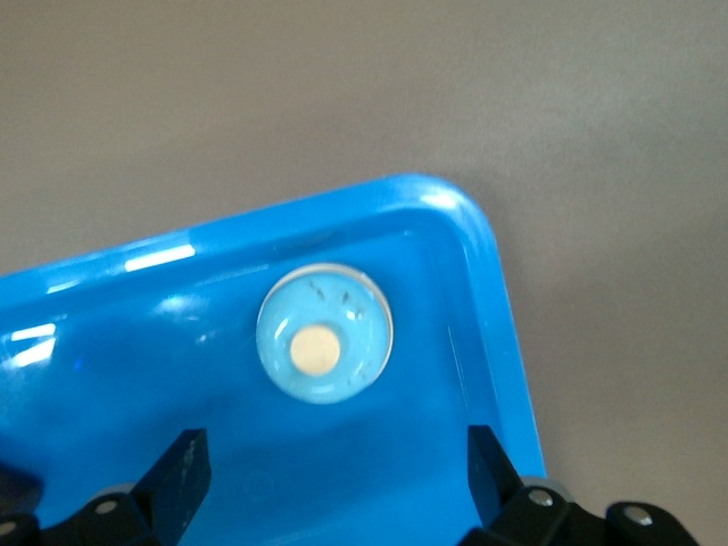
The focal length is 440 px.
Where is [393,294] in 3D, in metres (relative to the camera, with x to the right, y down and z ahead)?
(0.013, 0.009, 0.216)

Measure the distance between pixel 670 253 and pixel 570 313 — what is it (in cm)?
5.5

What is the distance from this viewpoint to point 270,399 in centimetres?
22.3

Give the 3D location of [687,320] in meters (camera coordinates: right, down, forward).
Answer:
(0.157, 0.022, 0.213)

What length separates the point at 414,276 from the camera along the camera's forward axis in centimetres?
21.4

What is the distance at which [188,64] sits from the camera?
21.2 cm

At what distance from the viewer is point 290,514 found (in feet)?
0.746

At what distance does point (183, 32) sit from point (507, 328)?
8.06 inches

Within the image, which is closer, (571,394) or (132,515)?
(132,515)

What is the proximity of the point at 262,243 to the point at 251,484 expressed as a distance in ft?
0.421

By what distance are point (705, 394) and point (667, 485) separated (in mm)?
50

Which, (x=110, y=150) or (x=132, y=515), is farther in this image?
(x=110, y=150)

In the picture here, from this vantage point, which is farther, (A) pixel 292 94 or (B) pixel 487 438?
(A) pixel 292 94

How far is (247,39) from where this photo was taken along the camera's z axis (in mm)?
210

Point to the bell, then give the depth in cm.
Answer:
(324,347), 17.6 cm

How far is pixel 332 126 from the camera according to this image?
0.694ft

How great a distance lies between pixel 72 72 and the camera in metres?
0.214

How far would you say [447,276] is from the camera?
0.670ft
